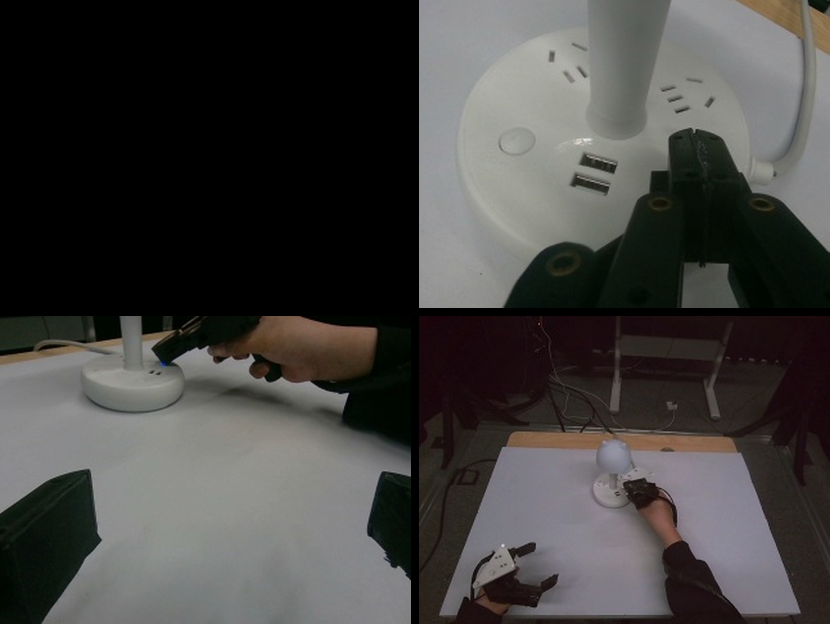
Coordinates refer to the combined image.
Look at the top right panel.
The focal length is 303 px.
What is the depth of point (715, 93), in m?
0.139
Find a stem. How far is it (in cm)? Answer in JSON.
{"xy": [629, 52], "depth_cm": 7.0}
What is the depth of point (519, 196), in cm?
9.8
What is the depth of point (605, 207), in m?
0.101
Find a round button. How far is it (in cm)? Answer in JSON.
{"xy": [516, 140], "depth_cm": 10.7}
